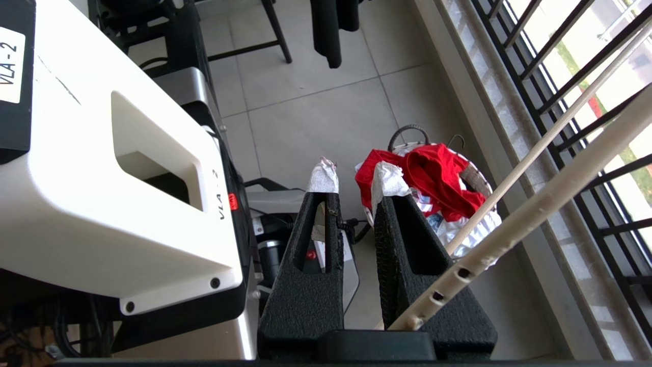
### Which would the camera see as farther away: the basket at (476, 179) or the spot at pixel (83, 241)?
The basket at (476, 179) is deeper.

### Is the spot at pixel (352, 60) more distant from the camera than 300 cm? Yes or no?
no

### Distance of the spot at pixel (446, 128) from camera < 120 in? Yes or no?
yes

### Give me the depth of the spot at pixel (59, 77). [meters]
Roughly 0.191 m from the viewpoint.

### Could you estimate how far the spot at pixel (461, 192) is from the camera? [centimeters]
I'd say 88.6 cm.

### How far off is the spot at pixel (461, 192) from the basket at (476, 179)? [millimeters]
Estimated: 115 mm.

